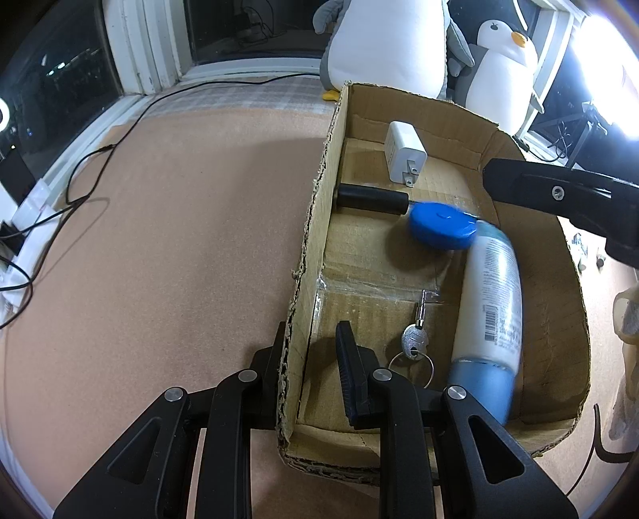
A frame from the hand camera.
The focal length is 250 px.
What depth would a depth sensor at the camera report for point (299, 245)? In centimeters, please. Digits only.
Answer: 16.1
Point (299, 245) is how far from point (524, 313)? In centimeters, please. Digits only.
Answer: 17.6
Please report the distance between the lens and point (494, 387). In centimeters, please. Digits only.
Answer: 8.5
